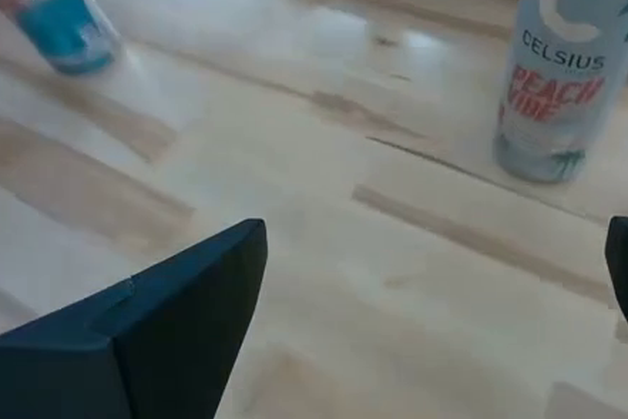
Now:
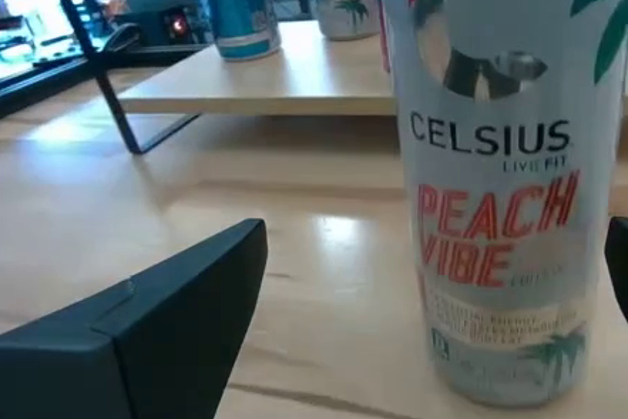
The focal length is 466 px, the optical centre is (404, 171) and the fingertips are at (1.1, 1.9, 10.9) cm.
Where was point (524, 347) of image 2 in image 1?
[550, 153]
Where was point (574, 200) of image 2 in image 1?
[597, 92]
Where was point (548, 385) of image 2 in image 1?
[557, 173]
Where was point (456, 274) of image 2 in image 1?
[525, 111]
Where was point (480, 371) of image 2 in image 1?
[523, 160]
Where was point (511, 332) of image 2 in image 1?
[545, 145]
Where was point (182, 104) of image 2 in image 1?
out of view
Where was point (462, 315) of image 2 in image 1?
[521, 132]
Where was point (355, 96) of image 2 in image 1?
out of view
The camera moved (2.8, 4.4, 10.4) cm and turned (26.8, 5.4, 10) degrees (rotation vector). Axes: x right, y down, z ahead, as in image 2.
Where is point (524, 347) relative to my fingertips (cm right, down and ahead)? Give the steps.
In image 1: (550, 153)
Lens distortion: small, but the parallax is too slight for a reliable depth
Depth by eye ≈ 13.3 cm
Right of the camera = (x - centre x) · depth / focal length = (524 - 404) · 13.3 / 466 = 3.4 cm
Down from the camera = (y - centre y) · depth / focal length = (347 - 171) · 13.3 / 466 = 5.0 cm
Offset = (right, down, depth) - fingertips = (3.4, 5.0, 13.3) - (1.1, 1.9, 10.9) = (2.3, 3.1, 2.4) cm
If I closed now, would that point be between the fingertips? no
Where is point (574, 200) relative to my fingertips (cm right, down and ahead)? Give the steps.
In image 1: (597, 92)
Lens distortion: small
Without the rotation = (597, 92) rotated by (-26.8, -5.4, -10) degrees = (552, 284)
Shift in y = 284 - 200 = 84 px
Pixels from centre = 284 - 171 = 113 px
Depth = (focal length · move down - pixels from centre · move ahead) / shift = (466 · 4.4 - 113 · 10.4) / 84 = (2050.4 - 1175.2) / 84 = 875.2 / 84 = 10.4 cm
Right of the camera = (x - centre x) · depth / focal length = (574 - 404) · 10.4 / 466 = 3.8 cm
Down from the camera = (y - centre y) · depth / focal length = (200 - 171) · 10.4 / 466 = 0.6 cm
Offset = (right, down, depth) - fingertips = (3.8, 0.6, 10.4) - (1.1, 1.9, 10.9) = (2.7, -1.3, -0.5) cm
If I closed now, would that point be between the fingertips? maybe
